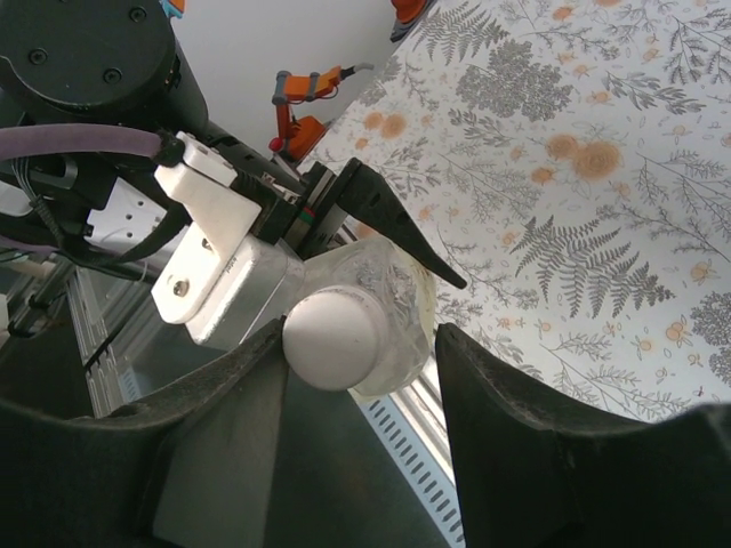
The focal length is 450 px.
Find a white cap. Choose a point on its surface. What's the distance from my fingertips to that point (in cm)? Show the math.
Where the fingertips would meet: pixel (362, 330), depth ≈ 14.9 cm
White cap: pixel (330, 339), depth ≈ 12.9 cm
Forward = object depth - fingertip depth = 12.9 - 14.9 = -2.0 cm
Right of the fingertips ≈ -0.9 cm
Down from the fingertips ≈ 0.0 cm
Total distance = sqrt(forward^2 + right^2 + down^2) = sqrt((-2.0)^2 + (-0.9)^2 + 0.0^2) = 2.2 cm
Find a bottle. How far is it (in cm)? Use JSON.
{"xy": [394, 299], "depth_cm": 16.6}
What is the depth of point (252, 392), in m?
0.099
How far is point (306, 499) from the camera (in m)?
0.551
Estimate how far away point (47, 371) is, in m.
0.996
